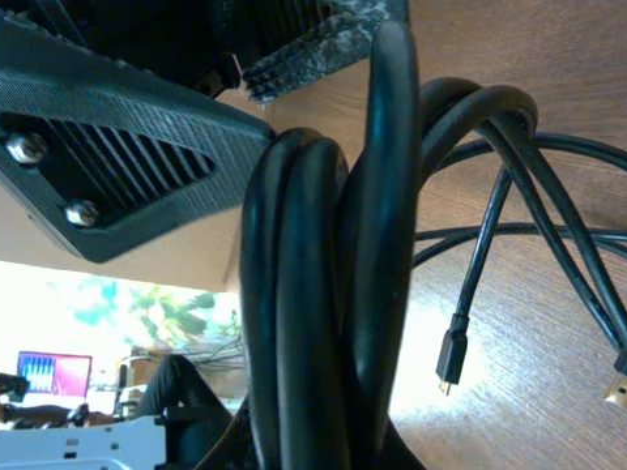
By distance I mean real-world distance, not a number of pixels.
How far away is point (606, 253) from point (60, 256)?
82.8cm

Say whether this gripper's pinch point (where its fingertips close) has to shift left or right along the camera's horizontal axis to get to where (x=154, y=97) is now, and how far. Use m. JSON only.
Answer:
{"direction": "left", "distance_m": 0.031}

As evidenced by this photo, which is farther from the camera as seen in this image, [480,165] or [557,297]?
[480,165]

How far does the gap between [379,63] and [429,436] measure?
319 mm

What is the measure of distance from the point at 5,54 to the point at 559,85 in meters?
0.300

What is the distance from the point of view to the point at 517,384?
26.4 centimetres

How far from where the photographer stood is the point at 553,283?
25.6 cm

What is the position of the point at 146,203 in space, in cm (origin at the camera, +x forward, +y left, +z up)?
(10.9, 4.3, 0.8)

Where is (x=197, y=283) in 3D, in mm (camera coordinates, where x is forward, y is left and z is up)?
(907, 246, -105)

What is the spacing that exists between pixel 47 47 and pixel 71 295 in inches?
100.40

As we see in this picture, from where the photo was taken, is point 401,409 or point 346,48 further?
point 401,409

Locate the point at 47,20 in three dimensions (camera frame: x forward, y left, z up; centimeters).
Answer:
(11.5, 7.3, 5.9)

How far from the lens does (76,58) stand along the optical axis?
87 mm

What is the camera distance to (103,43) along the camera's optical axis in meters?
0.123

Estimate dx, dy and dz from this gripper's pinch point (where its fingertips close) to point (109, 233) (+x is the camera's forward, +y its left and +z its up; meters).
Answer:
(0.022, 0.056, 0.035)

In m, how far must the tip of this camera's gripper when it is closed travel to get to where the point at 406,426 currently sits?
0.289

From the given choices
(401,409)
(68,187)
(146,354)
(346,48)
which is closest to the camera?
(68,187)

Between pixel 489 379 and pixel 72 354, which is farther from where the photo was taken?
pixel 72 354

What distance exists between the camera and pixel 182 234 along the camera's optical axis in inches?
33.86

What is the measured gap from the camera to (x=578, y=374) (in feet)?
0.765

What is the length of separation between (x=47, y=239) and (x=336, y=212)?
2.754 feet

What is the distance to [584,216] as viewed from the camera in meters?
0.246

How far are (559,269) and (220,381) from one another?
2.507 metres

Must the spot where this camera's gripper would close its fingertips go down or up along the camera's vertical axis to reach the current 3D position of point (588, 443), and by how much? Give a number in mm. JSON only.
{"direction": "down", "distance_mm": 76}

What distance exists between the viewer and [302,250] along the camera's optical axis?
63 millimetres

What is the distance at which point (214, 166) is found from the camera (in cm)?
9.2

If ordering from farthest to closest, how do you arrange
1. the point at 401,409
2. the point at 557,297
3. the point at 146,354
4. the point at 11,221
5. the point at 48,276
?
the point at 146,354 → the point at 48,276 → the point at 11,221 → the point at 401,409 → the point at 557,297
